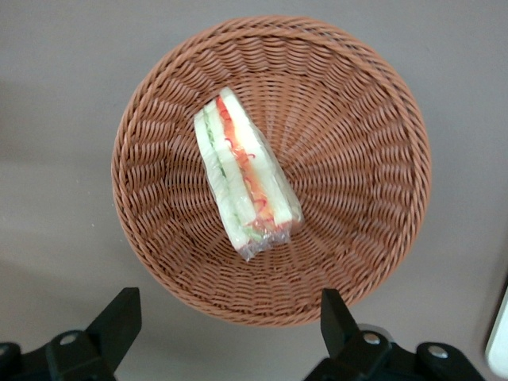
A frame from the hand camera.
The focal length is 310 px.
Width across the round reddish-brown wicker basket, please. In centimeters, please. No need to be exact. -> 29 centimeters
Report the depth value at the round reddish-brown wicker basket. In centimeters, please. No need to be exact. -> 29 centimeters
